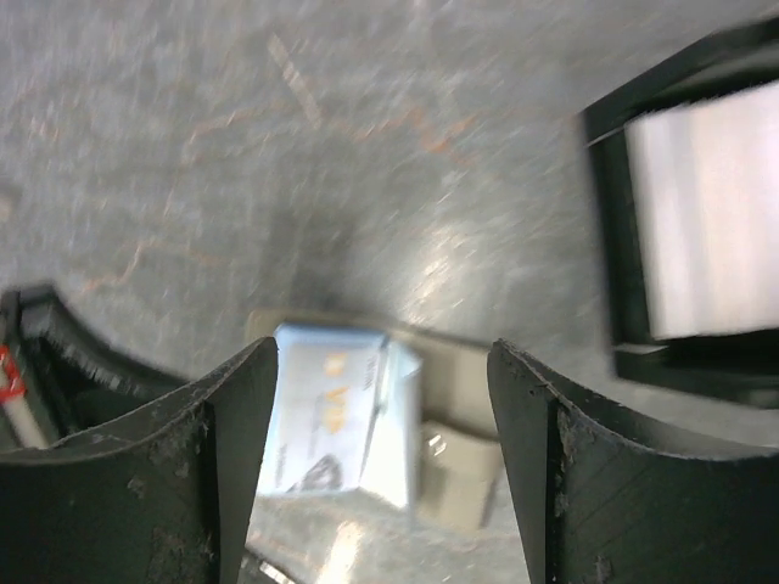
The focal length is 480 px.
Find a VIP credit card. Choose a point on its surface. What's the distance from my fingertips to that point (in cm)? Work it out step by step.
Where the fingertips would meet: at (380, 350), depth ≈ 14.9 cm
VIP credit card: at (325, 396), depth ≈ 26.0 cm
Ahead = object depth - fingertip depth = 26.0 - 14.9 = 11.1 cm
Right of the fingertips ≈ -3.2 cm
Down from the fingertips ≈ 3.8 cm
Total distance = sqrt(ahead^2 + right^2 + down^2) = sqrt(11.1^2 + (-3.2)^2 + 3.8^2) = 12.2 cm
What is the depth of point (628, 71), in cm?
22.7
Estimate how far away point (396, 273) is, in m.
0.28
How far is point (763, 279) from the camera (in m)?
0.17
